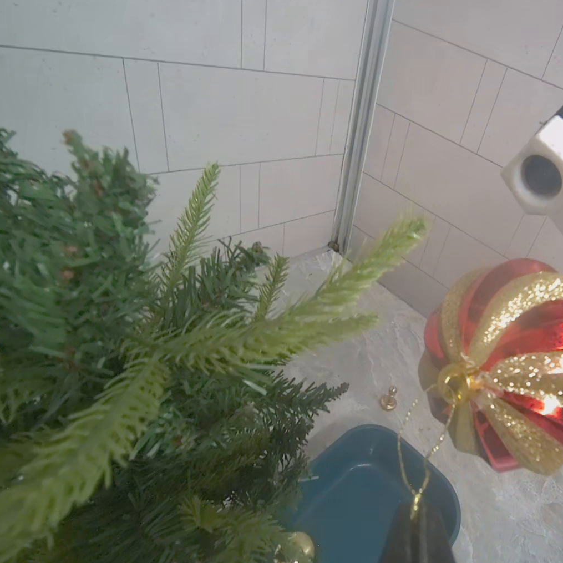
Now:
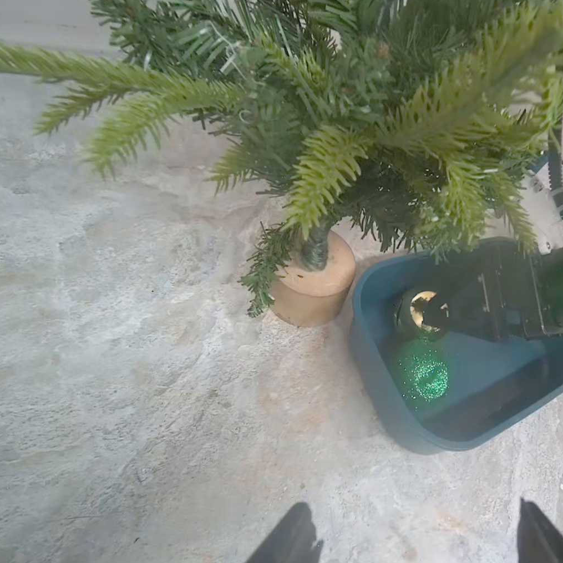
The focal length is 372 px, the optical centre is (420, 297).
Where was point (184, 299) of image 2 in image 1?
out of view
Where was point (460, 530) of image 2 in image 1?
out of view
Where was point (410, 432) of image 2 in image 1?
out of view
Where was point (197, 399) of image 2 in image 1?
out of view
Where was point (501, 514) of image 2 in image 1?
out of view
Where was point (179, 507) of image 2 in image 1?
out of view
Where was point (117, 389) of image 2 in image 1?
out of view
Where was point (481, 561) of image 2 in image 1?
out of view
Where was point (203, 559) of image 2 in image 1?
out of view
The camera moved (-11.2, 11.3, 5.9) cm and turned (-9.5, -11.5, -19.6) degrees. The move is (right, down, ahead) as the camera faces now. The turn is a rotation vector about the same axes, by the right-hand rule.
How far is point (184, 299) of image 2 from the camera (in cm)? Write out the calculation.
In image 1: out of view, so can't triangulate
Depth: about 30.6 cm
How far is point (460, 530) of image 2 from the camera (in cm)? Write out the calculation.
In image 1: out of view, so can't triangulate
Depth: about 29.8 cm
